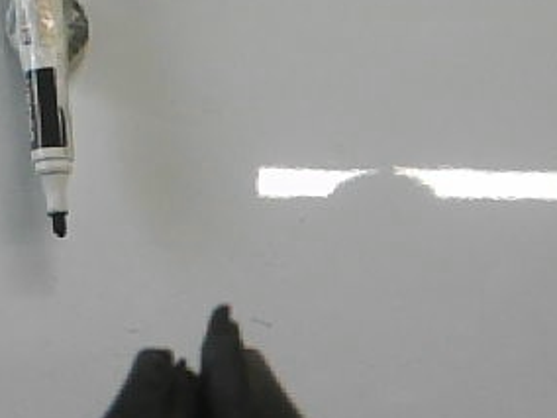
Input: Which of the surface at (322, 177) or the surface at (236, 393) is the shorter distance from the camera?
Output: the surface at (236, 393)
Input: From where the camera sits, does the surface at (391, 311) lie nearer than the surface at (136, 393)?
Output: no
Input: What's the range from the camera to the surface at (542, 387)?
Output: 365 millimeters
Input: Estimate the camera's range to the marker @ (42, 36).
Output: 334 millimeters
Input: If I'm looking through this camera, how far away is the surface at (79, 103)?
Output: 363 millimeters
